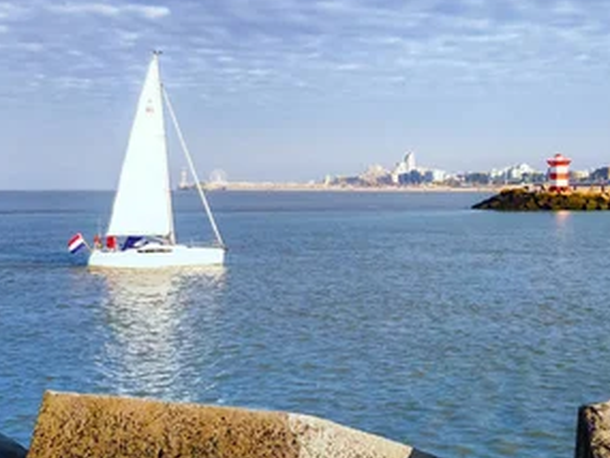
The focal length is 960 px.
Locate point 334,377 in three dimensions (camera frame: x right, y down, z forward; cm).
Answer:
(49, 242, 1558)

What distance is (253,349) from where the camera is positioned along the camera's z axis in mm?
19096

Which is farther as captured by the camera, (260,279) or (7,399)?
(260,279)

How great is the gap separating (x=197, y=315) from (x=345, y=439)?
21196mm

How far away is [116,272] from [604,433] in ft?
118

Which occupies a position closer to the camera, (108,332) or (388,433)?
(388,433)

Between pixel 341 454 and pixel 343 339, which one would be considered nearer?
pixel 341 454

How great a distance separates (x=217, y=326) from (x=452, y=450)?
42.3ft

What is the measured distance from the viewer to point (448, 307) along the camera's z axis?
82.3 feet

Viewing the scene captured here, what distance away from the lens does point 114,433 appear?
4306mm

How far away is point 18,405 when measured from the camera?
14.3m

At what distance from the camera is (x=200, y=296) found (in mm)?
29862

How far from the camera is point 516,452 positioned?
10460mm

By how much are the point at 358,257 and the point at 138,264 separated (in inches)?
424

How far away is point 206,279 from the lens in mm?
35470

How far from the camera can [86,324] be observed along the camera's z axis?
24.3m

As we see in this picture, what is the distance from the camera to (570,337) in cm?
1938

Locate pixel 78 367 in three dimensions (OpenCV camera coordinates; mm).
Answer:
(-4224, 2578, 18058)

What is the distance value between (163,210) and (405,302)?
57.9ft

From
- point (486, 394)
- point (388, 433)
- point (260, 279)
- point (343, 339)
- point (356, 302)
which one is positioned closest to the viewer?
point (388, 433)

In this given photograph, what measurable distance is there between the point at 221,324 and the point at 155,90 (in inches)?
799

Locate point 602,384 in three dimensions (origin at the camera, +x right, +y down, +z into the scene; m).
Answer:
(4.56, 2.38, 14.53)

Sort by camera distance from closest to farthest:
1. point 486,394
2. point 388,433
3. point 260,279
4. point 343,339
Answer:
point 388,433 → point 486,394 → point 343,339 → point 260,279
